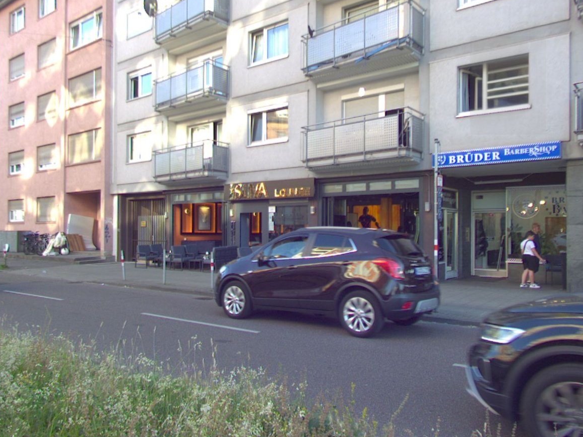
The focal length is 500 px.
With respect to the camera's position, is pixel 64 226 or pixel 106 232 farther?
pixel 64 226

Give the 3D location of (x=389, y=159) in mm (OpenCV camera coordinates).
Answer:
(2669, -1582, 14082)

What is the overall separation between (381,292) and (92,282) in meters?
11.5

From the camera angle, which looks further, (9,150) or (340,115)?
(9,150)

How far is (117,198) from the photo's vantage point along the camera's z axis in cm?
2322

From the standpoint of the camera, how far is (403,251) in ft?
24.1

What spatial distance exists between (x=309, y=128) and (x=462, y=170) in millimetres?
4922

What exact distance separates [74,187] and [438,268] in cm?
2202

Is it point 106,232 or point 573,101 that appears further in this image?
point 106,232

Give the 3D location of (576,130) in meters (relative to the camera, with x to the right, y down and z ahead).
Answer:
(6.28, -1.89, 11.62)

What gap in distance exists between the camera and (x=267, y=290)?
8603 millimetres

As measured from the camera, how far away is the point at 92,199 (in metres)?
26.6

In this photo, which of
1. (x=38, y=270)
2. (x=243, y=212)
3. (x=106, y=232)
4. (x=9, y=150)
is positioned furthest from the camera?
(x=9, y=150)

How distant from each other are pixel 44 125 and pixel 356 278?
1004 inches

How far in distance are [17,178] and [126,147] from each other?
11.4 m

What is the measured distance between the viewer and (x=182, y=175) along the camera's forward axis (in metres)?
19.0

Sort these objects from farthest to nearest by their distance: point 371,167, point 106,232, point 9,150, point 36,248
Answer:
point 9,150 → point 36,248 → point 106,232 → point 371,167

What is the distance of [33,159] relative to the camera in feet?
92.2

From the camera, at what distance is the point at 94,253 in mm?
24355

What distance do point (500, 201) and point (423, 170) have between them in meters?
3.71

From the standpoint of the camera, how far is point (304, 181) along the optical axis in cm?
1648

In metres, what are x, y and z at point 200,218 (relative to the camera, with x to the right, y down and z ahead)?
(-4.10, 0.01, 22.22)

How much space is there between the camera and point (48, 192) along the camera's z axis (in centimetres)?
2709
